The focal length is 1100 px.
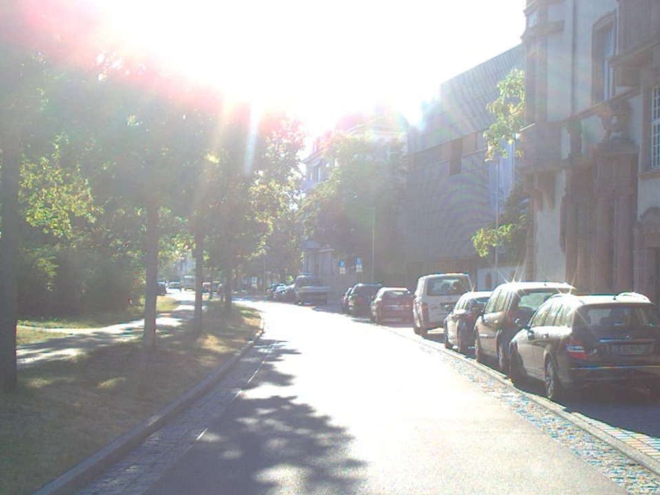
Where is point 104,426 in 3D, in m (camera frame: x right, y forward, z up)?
(-2.23, 11.08, -1.70)

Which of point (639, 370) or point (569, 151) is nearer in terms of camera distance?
point (639, 370)

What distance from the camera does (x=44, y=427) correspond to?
10.5 m

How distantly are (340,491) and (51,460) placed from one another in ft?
8.23

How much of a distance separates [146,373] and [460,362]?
26.6 ft

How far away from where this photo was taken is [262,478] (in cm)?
871

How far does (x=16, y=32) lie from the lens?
12250 mm

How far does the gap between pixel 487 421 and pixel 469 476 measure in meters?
3.95

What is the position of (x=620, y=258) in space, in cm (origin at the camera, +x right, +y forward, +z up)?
(819, 3068, -27)

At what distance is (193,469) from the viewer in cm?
922

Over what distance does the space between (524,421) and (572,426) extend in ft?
1.95

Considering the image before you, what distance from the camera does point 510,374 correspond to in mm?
19843

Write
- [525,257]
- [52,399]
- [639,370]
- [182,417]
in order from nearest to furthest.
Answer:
[52,399], [182,417], [639,370], [525,257]

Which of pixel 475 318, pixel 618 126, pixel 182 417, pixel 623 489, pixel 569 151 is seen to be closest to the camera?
pixel 623 489

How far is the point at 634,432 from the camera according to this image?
38.9 ft

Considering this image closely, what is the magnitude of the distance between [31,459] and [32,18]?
520cm

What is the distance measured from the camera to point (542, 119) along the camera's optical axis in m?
37.6

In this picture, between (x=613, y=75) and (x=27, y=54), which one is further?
(x=613, y=75)

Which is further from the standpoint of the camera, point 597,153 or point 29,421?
point 597,153

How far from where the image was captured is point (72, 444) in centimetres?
988

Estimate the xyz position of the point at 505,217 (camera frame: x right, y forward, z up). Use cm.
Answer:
(845, 5286, 138)

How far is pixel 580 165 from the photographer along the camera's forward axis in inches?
1338

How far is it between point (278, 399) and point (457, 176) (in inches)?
2483
